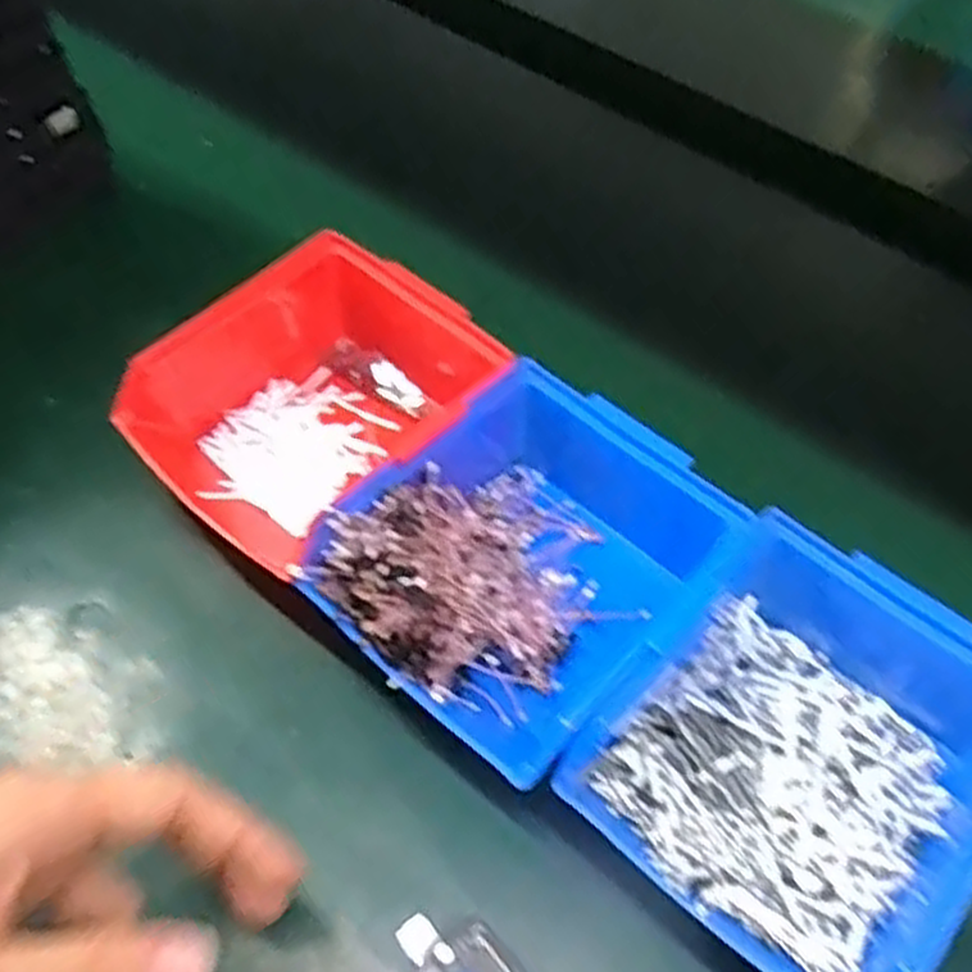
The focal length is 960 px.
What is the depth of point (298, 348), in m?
0.399
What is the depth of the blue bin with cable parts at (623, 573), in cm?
39.9
